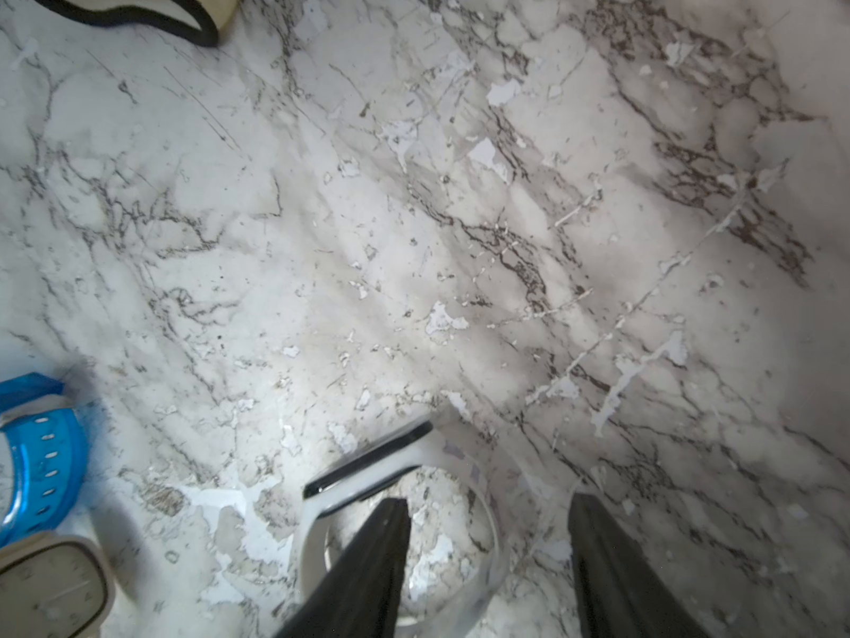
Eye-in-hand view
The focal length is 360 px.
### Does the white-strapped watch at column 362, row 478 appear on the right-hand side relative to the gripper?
no

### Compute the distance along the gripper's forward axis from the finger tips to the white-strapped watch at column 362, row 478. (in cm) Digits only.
2.0

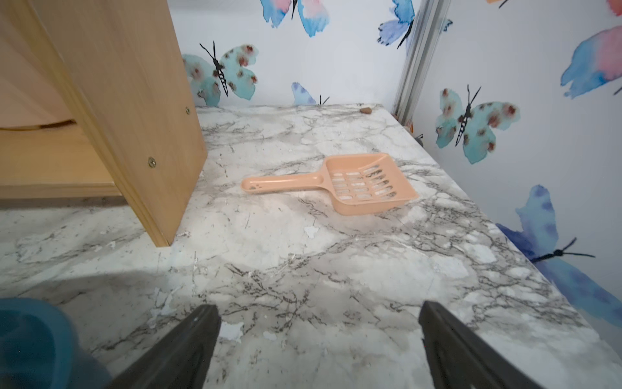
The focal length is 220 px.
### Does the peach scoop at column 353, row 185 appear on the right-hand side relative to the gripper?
yes

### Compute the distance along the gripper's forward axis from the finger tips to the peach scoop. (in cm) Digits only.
19.1

